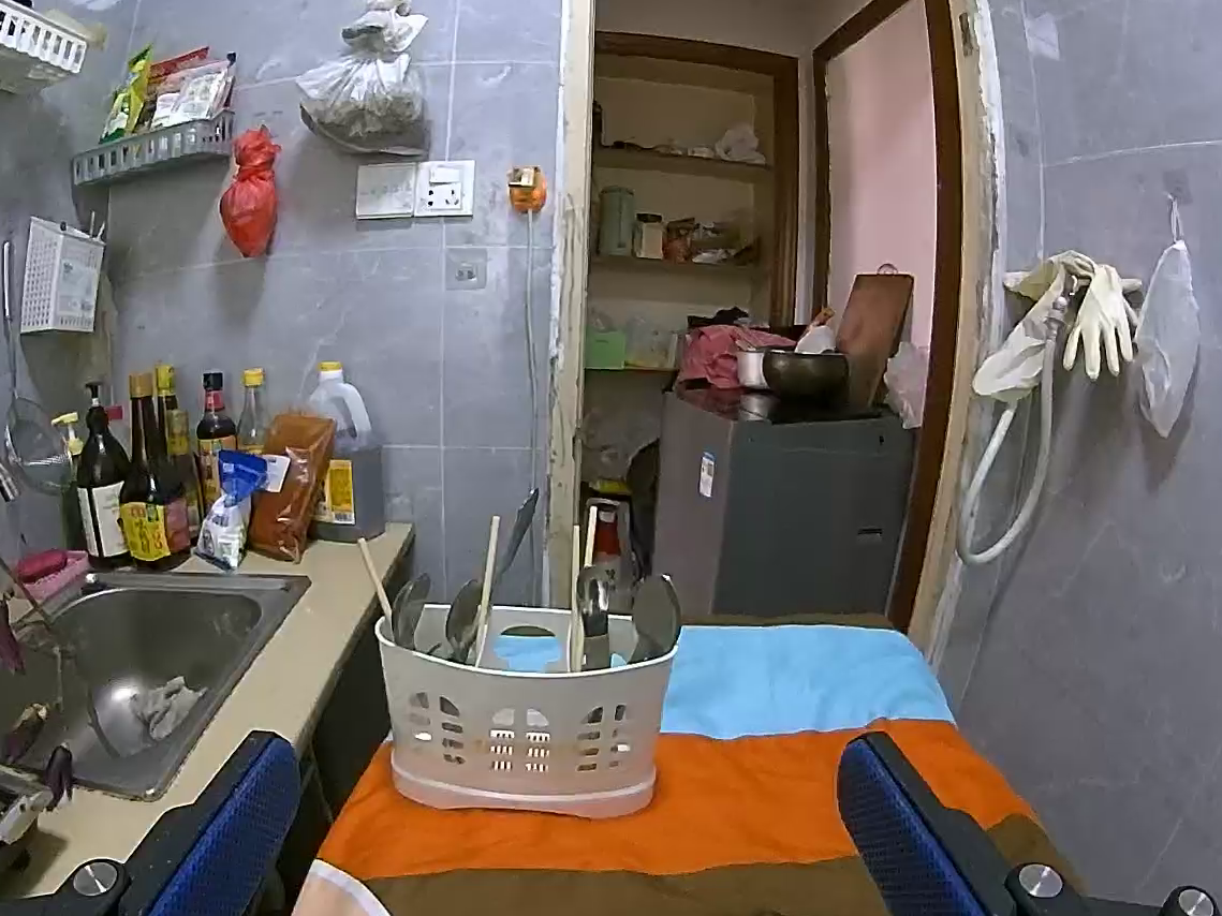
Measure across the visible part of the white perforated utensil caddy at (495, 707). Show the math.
True span ≈ 17.7 cm
Endpoints: (388, 701), (660, 718)
Span in the image = √((660 − 388)² + (718 − 701)²) = 273 px
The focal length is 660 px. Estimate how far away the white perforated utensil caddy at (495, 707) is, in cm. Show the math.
Distance = focal length × true span / span in the image = 660 × 17.7 / 273 = 42.8 cm
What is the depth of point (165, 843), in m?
0.072
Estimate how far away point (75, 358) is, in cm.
77.5
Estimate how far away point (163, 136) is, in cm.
66.8
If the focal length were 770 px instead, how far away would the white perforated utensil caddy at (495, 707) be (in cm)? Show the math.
Distance = focal length × true span / span in the image = 770 × 17.7 / 273 = 49.9 cm
